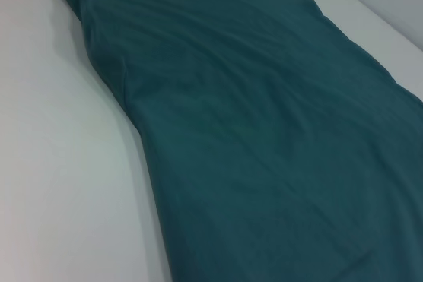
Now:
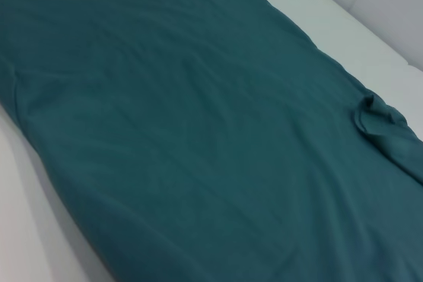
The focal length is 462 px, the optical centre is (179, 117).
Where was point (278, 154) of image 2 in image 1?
[355, 168]
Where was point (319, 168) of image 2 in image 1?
[396, 186]
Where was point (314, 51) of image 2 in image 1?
[393, 84]
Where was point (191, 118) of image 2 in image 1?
[272, 124]
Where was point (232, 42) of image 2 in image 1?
[311, 67]
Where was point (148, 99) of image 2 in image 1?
[233, 103]
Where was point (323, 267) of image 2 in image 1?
[398, 271]
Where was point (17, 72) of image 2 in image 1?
[124, 66]
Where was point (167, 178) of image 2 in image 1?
[250, 169]
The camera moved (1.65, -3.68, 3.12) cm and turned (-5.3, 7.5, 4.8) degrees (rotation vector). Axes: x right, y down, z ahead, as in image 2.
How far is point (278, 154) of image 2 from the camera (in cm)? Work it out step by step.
In image 1: (355, 168)
Lens distortion: small
With the camera's turn undone = (355, 168) rotated by (5.3, -7.5, -4.8) degrees = (290, 112)
Parallax in y = 112 − 154 = -42 px
Pixels from centre = 112 − 117 = -5 px
Depth = (focal length × move down − pixels from centre × move ahead) ÷ parallax = (462 × (-3.68) − (-5) × 3.12) ÷ (-42) = (-1700.16 − (-15.6)) ÷ (-42) = -1684.56 ÷ (-42) = 40.1 cm
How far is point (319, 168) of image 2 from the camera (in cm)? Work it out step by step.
In image 1: (396, 186)
Lens distortion: small
With the camera's turn undone = (396, 186) rotated by (5.3, -7.5, -4.8) degrees = (328, 126)
Parallax in y = 126 − 168 = -42 px
Pixels from centre = 126 − 117 = 9 px
Depth = (focal length × move down − pixels from centre × move ahead) ÷ parallax = (462 × (-3.68) − 9 × 3.12) ÷ (-42) = (-1700.16 − 28.08) ÷ (-42) = -1728.24 ÷ (-42) = 41.1 cm
